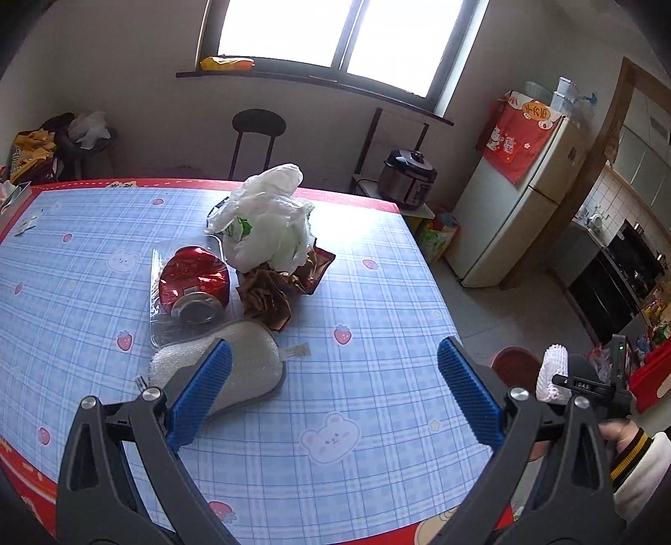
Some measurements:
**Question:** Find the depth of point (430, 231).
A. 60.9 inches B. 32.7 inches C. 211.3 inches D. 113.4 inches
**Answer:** A

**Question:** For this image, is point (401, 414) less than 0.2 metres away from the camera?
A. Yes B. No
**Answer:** B

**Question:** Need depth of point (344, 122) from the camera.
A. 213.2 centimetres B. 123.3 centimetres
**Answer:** B

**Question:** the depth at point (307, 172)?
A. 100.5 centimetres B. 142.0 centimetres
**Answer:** B

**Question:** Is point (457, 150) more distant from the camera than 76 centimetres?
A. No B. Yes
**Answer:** B

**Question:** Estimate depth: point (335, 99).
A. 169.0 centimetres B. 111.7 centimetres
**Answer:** B

